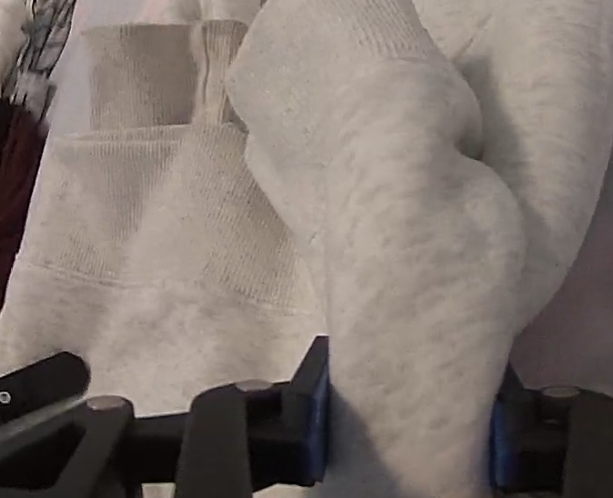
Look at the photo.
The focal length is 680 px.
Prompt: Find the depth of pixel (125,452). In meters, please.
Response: 0.084 meters

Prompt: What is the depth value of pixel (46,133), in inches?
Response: 23.2 inches

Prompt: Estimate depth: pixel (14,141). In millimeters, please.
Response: 571 millimeters

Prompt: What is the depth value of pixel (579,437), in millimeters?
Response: 80 millimeters

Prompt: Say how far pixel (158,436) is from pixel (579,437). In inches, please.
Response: 2.2 inches

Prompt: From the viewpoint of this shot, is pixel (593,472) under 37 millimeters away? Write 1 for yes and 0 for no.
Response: 0

